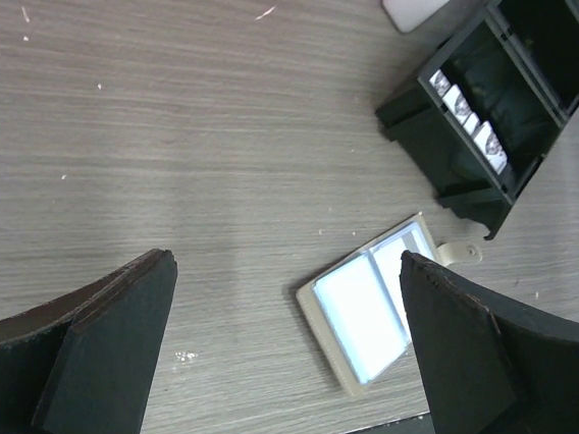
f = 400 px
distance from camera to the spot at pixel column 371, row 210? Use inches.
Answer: about 14.8 in
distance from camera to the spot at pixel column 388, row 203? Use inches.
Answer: about 15.1 in
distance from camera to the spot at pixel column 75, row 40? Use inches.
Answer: about 11.5 in
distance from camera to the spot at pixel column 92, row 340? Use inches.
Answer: about 3.5 in
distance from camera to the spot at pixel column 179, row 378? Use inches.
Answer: about 11.6 in
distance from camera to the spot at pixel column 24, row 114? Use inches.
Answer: about 10.9 in
